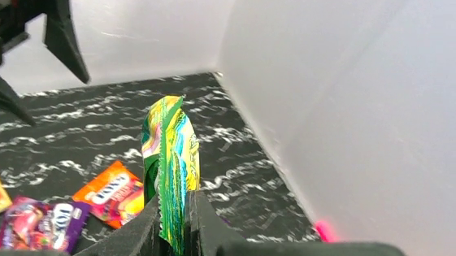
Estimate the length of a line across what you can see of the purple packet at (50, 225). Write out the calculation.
Actual size ≈ 14.0 cm
Edge pixels: (3, 221), (81, 228)
Apparent size = √((81 - 3)² + (228 - 221)²) = 78 px
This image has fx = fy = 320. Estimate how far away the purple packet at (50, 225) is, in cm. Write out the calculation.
Depth = focal length · actual size / apparent size = 320 · 14.0 / 78 = 57.4 cm
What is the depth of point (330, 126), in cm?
70.2
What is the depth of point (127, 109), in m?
0.864
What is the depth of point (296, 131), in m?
0.792
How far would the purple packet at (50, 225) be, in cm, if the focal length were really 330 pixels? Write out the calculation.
Depth = focal length · actual size / apparent size = 330 · 14.0 / 78 = 59.2 cm
